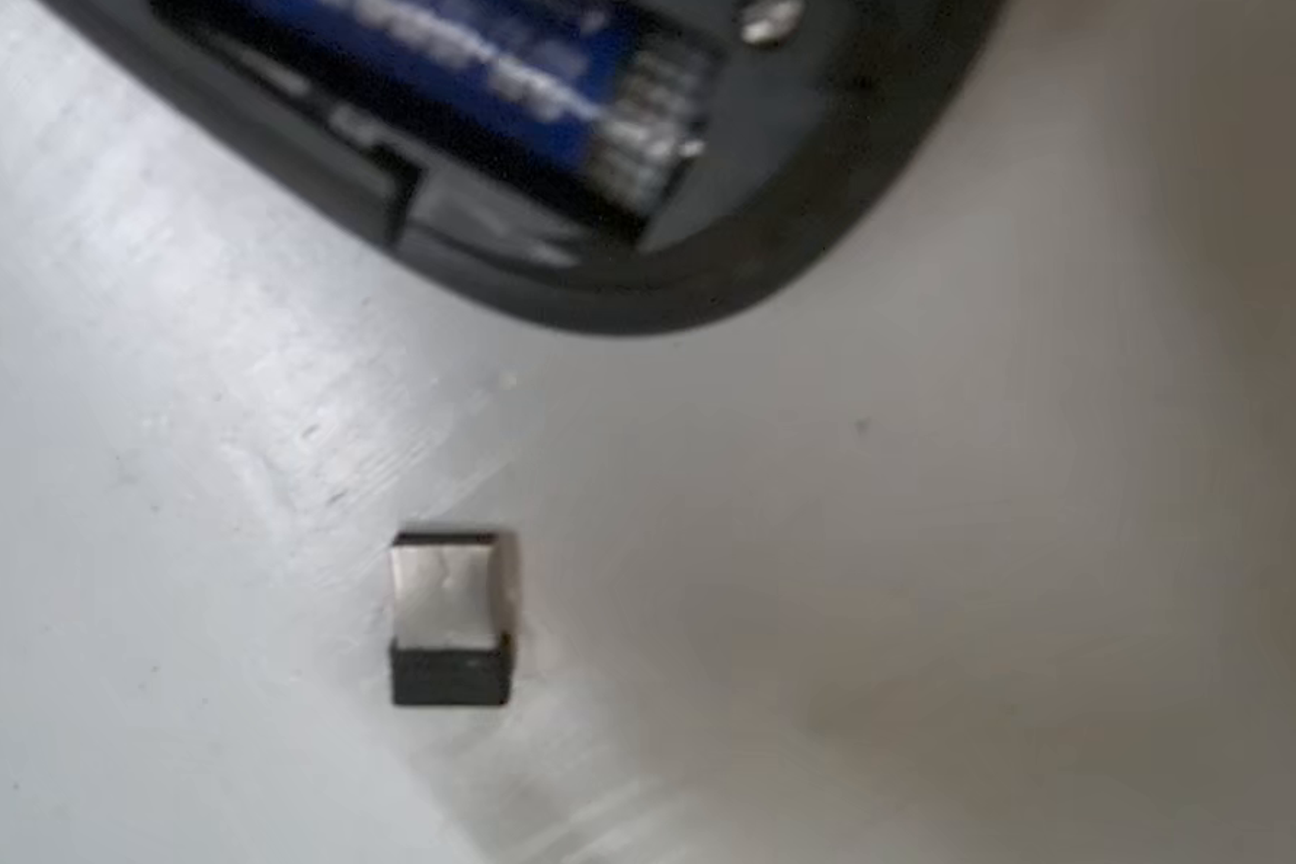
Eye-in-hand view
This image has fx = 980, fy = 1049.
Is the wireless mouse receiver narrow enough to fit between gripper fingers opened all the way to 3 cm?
Yes.
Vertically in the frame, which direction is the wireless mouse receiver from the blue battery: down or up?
down
